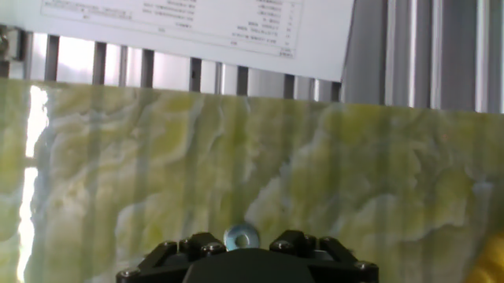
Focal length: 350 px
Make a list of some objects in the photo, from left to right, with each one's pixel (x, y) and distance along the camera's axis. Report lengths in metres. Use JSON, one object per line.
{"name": "metal washer", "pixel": [230, 237], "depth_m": 0.292}
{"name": "white printed paper", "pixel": [305, 38], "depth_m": 0.300}

